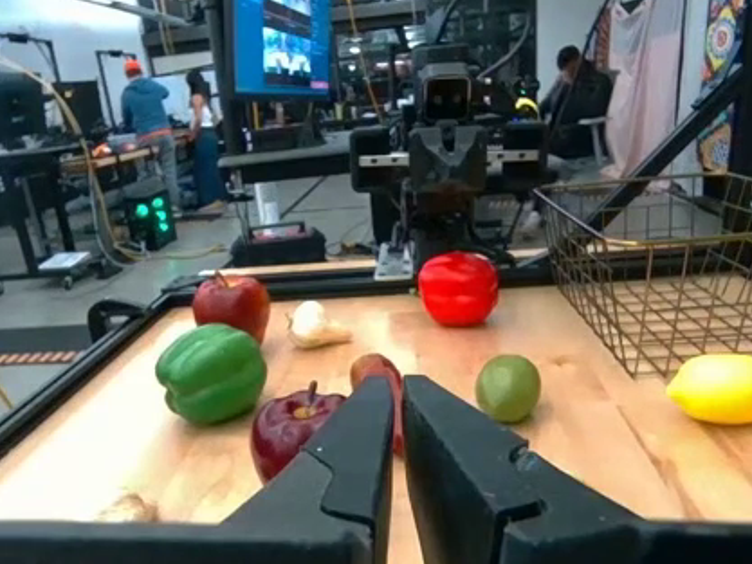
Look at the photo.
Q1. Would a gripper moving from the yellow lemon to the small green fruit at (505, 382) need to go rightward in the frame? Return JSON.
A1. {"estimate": "no"}

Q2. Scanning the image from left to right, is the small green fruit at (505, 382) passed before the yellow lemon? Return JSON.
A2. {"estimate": "yes"}

